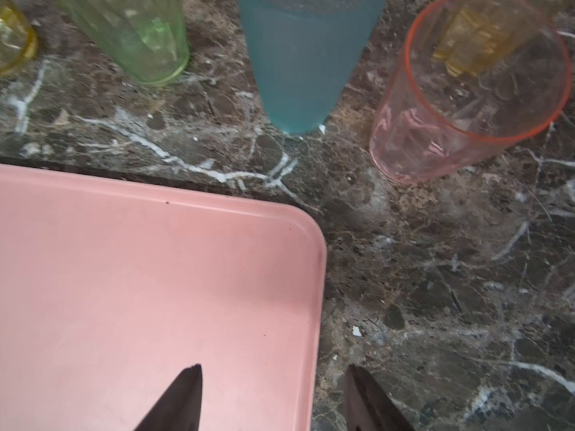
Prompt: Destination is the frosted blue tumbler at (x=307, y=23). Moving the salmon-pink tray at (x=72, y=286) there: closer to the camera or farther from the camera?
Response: closer

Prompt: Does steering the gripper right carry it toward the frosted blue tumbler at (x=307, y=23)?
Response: yes

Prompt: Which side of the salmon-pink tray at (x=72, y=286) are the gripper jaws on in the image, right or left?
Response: right

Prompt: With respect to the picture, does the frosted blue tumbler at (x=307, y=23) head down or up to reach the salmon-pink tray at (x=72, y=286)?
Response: down

